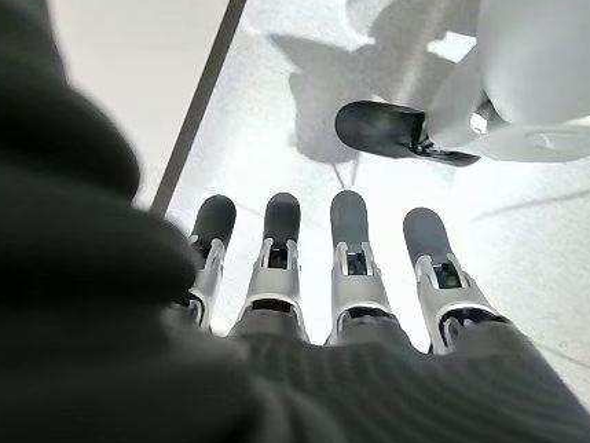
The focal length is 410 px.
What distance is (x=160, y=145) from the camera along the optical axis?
18.24 inches

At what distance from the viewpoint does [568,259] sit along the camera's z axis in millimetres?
492

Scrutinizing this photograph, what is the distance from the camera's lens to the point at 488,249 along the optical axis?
1.657 feet

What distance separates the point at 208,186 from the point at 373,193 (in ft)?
0.71

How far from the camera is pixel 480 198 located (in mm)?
501

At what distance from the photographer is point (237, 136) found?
53.0 cm

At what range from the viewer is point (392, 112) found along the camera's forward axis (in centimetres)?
47.0

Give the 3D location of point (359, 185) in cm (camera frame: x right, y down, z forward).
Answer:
(8.1, -4.6, 51.9)

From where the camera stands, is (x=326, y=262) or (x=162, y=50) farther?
(x=326, y=262)

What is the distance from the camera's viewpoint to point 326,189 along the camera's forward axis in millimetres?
525

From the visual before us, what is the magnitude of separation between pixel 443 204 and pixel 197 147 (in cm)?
32.2

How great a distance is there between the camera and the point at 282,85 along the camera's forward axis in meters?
0.52

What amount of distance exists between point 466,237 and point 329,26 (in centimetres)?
30.9

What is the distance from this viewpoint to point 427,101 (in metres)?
0.50

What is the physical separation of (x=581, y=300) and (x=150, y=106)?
53.1 centimetres

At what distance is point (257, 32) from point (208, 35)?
0.09 metres

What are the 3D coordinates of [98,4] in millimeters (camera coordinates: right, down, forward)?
(-145, -160, 292)

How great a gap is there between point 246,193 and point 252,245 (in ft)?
0.23

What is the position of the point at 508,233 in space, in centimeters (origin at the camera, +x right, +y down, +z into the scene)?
(25.4, 1.4, 50.0)
